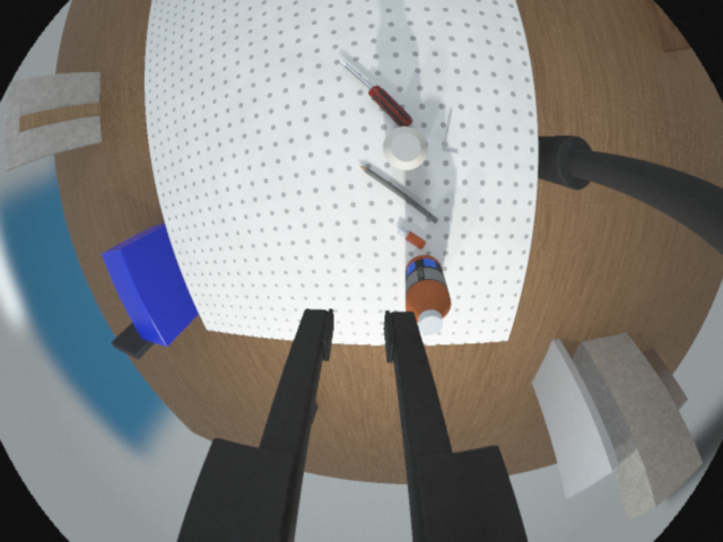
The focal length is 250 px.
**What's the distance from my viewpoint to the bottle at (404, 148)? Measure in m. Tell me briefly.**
The camera is 0.224 m from the bottle at (404, 148).

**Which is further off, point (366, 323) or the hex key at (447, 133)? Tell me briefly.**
I think point (366, 323).

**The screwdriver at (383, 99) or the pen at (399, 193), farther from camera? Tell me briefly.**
Looks like the pen.

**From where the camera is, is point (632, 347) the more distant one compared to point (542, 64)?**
yes

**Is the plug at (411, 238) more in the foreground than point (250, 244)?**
yes

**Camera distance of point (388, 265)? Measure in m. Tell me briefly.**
That's 0.418 m.

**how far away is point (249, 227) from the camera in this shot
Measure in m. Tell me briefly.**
Point (249, 227) sits about 0.424 m away.

